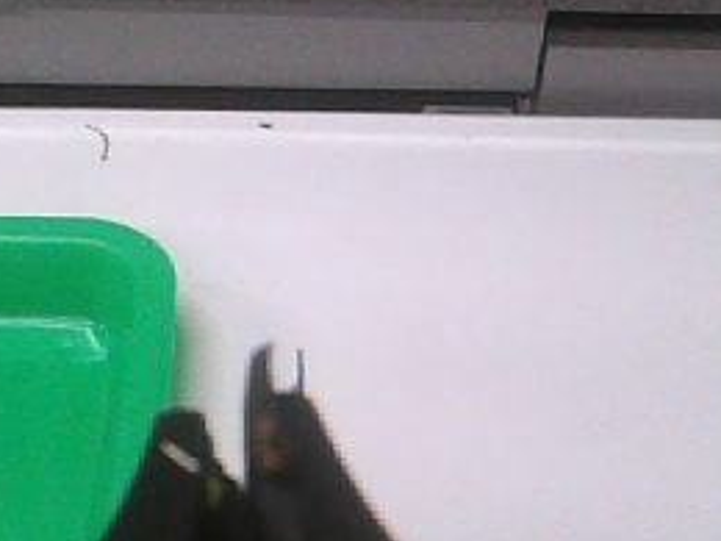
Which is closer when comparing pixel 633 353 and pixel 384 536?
pixel 384 536

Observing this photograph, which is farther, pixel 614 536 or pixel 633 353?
pixel 633 353

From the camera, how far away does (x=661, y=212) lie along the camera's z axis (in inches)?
21.59

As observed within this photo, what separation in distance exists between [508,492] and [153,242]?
5.58 inches

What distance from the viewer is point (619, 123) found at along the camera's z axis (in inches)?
23.44

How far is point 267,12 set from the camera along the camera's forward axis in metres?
0.560

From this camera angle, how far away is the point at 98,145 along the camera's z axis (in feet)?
1.840

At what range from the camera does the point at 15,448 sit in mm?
431

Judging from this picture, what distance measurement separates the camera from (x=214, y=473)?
0.103 m

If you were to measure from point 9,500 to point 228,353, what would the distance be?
9.3cm

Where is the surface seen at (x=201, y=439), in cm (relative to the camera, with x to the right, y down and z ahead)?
(-1.3, 1.4, 11.1)

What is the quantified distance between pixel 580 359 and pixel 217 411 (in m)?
0.126

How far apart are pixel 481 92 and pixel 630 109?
65mm

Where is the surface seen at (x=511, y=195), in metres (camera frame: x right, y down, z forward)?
(0.060, -0.030, 0.551)

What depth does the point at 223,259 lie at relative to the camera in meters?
0.510

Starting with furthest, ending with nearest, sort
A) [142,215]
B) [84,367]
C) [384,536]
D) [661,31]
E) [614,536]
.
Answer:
[661,31], [142,215], [84,367], [614,536], [384,536]

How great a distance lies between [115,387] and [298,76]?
20.1cm

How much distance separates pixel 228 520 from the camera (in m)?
0.095

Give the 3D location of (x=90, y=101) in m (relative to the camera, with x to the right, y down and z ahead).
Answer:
(-0.119, -0.074, 0.589)

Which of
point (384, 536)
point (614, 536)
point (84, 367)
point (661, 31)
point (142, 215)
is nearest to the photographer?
point (384, 536)

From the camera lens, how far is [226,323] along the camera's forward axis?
48.4 cm

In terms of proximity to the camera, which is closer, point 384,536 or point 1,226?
point 384,536

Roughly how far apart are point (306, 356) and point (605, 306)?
0.111m
